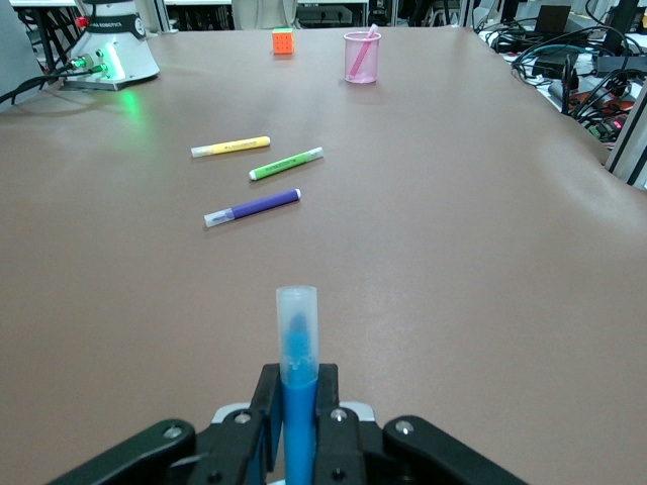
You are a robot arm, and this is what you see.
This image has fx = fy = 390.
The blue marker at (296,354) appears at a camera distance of 0.142 m.
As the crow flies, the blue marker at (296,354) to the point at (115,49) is 1.036 m.
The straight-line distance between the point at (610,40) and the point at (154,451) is 1.361 m.
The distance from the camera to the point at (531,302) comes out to 0.380 m.
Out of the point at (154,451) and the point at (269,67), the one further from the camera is the point at (269,67).
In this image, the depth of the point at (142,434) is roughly 0.109 m.
